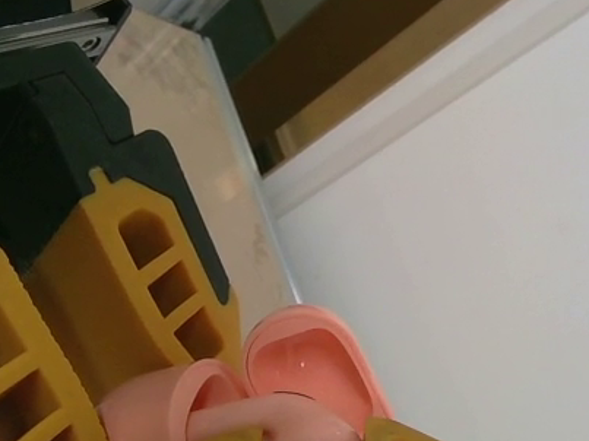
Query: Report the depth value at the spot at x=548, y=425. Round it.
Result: 57 centimetres.
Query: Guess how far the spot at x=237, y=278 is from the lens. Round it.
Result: 61 centimetres.
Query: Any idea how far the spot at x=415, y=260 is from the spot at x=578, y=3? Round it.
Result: 32 centimetres.
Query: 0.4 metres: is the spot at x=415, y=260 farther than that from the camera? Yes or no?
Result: Yes.
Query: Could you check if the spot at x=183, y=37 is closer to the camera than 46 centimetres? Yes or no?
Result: No.
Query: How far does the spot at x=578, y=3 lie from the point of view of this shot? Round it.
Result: 58 centimetres.
